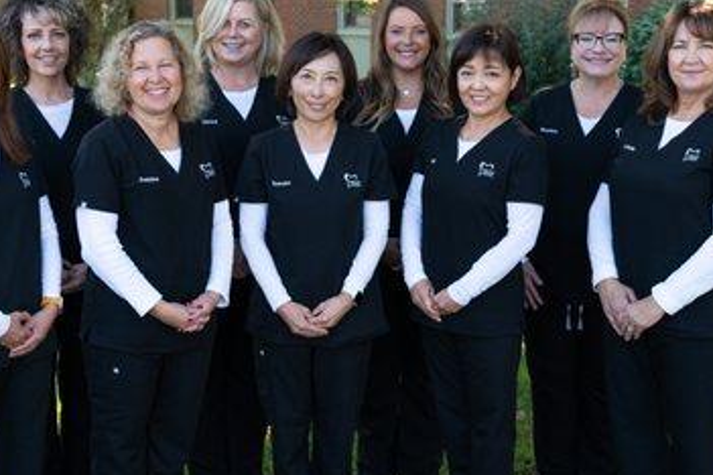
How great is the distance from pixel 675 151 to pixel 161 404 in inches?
79.5

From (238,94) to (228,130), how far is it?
162 millimetres

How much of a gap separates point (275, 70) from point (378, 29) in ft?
1.49

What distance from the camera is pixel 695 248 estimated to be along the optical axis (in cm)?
391

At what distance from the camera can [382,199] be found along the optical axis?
4.27 meters

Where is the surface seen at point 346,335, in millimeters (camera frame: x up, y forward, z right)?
(-363, 4253, -38)

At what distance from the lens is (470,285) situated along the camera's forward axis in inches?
163

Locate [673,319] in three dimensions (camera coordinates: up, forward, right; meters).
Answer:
(-0.28, 3.93, 1.07)

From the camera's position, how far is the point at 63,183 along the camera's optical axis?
4.28 metres

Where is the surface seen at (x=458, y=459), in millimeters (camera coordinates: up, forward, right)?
(-859, 4471, 392)

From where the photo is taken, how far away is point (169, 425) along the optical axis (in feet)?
13.8

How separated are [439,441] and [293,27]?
872 inches

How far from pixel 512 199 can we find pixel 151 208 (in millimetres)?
1286

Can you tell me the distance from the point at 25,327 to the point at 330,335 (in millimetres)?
1094

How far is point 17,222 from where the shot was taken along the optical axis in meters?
3.79

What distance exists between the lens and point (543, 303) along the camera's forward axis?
4.74 metres

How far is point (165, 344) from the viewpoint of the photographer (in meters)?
4.04

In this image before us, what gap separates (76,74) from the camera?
4.44m
